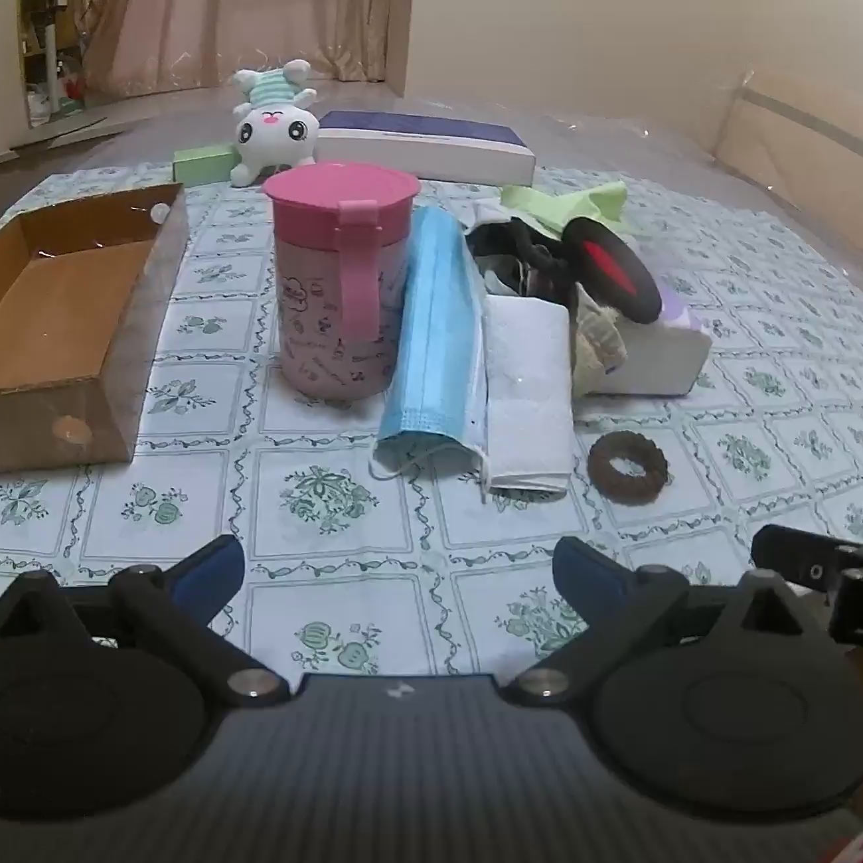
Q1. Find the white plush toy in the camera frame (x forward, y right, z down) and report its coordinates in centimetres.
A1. (58.0, -16.7, -39.5)

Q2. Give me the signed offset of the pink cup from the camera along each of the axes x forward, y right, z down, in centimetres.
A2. (23.5, -3.0, -10.2)

